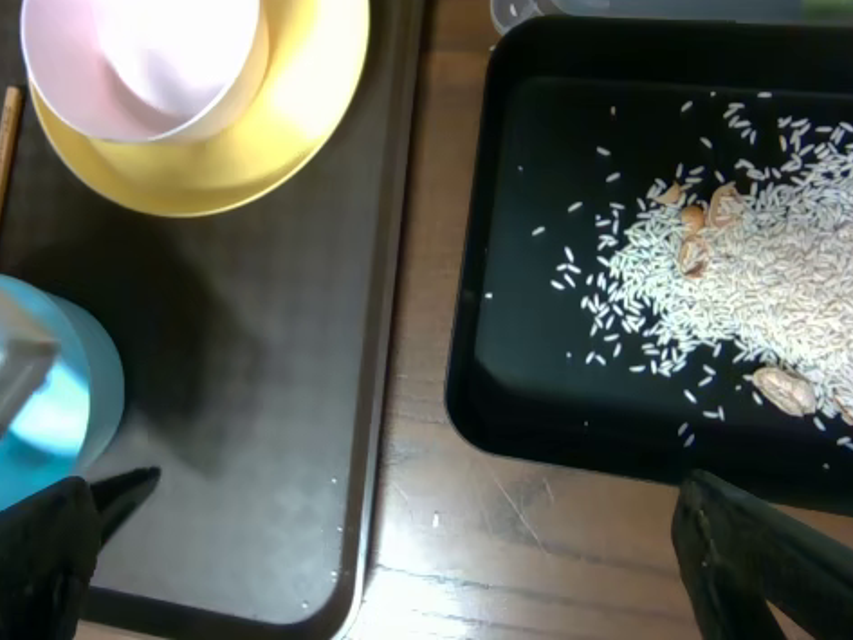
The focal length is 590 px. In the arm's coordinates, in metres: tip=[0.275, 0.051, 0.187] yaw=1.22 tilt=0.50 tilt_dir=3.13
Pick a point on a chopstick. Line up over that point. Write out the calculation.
Chopstick: at (11, 107)
Where the gripper would land: (440, 408)
Error right in the picture ≈ -0.243 m
Error up in the picture ≈ 0.159 m
Picture right, in the arm's axes = (cos(yaw), sin(yaw)) = (cos(1.22), sin(1.22)) = (0.344, 0.939)
Picture up, in the arm's axes = (-sin(yaw), cos(yaw)) = (-0.939, 0.344)
Move = error right × picture right + error up × picture up = -0.243 × (0.344, 0.939) + 0.159 × (-0.939, 0.344) = (-0.233, -0.173) m
New position = tip + move = (0.275, 0.051) + (-0.233, -0.173) = (0.042, -0.122) m
Distance to move = √((-0.233)² + (-0.173)²) = 0.290 m
Already lined up (within 0.02 m)? 0.290 ≥ 0.02, so no
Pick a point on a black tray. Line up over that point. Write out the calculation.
Black tray: at (545, 408)
Where the gripper would land: (440, 408)
Error right in the picture ≈ 0.047 m
Error up in the picture ≈ -0.003 m
Picture right, in the arm's axes = (cos(yaw), sin(yaw)) = (cos(1.22), sin(1.22)) = (0.344, 0.939)
Picture up, in the arm's axes = (-sin(yaw), cos(yaw)) = (-0.939, 0.344)
Move = error right × picture right + error up × picture up = 0.047 × (0.344, 0.939) + (-0.003) × (-0.939, 0.344) = (0.019, 0.043) m
New position = tip + move = (0.275, 0.051) + (0.019, 0.043) = (0.294, 0.094) m
Distance to move = √(0.019² + 0.043²) = 0.047 m
Already lined up (within 0.02 m)? 0.047 ≥ 0.02, so no
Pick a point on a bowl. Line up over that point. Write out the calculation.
Bowl: at (148, 60)
Where the gripper would land: (440, 408)
Error right in the picture ≈ -0.155 m
Error up in the picture ≈ 0.176 m
Picture right, in the arm's axes = (cos(yaw), sin(yaw)) = (cos(1.22), sin(1.22)) = (0.344, 0.939)
Picture up, in the arm's axes = (-sin(yaw), cos(yaw)) = (-0.939, 0.344)
Move = error right × picture right + error up × picture up = -0.155 × (0.344, 0.939) + 0.176 × (-0.939, 0.344) = (-0.219, -0.085) m
New position = tip + move = (0.275, 0.051) + (-0.219, -0.085) = (0.056, -0.034) m
Distance to move = √((-0.219)² + (-0.085)²) = 0.235 m
Already lined up (within 0.02 m)? 0.235 ≥ 0.02, so no
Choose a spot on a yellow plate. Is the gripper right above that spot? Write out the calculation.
Yellow plate: at (168, 179)
Where the gripper would land: (440, 408)
Error right in the picture ≈ -0.145 m
Error up in the picture ≈ 0.113 m
Picture right, in the arm's axes = (cos(yaw), sin(yaw)) = (cos(1.22), sin(1.22)) = (0.344, 0.939)
Picture up, in the arm's axes = (-sin(yaw), cos(yaw)) = (-0.939, 0.344)
Move = error right × picture right + error up × picture up = -0.145 × (0.344, 0.939) + 0.113 × (-0.939, 0.344) = (-0.156, -0.097) m
New position = tip + move = (0.275, 0.051) + (-0.156, -0.097) = (0.119, -0.046) m
Distance to move = √((-0.156)² + (-0.097)²) = 0.184 m
Lined up (within 0.02 m)? 0.184 ≥ 0.02, so no
